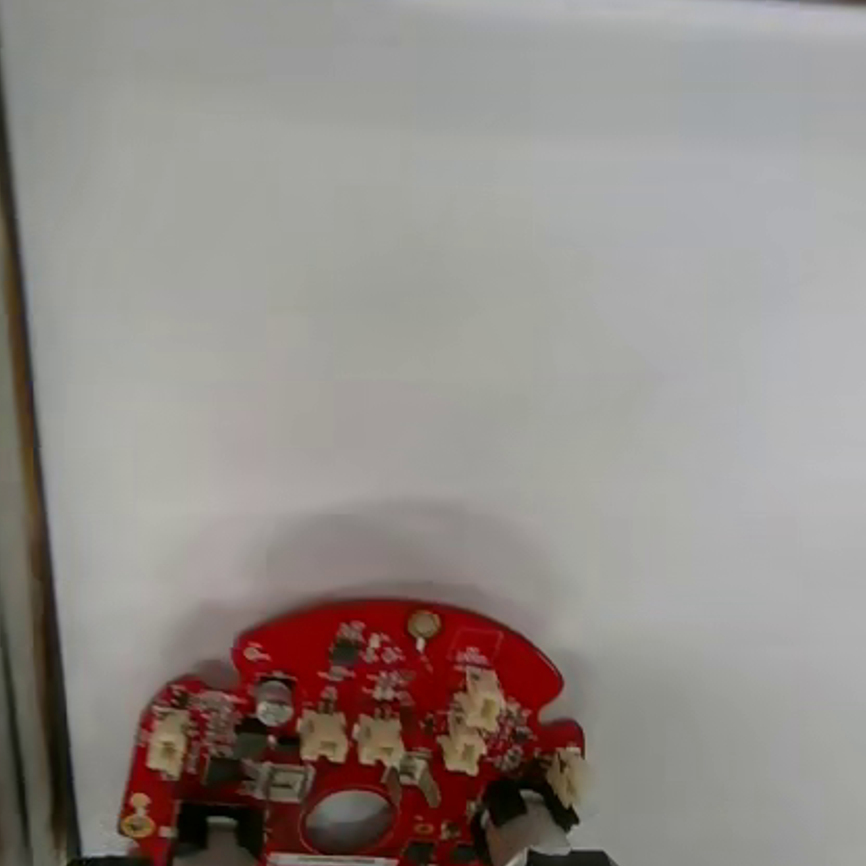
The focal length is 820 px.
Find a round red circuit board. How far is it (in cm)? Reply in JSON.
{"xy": [423, 710], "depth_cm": 15.6}
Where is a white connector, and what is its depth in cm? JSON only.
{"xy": [315, 733], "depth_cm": 14.9}
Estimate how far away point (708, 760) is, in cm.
19.2
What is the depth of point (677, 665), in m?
0.182
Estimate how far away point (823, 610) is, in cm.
18.6
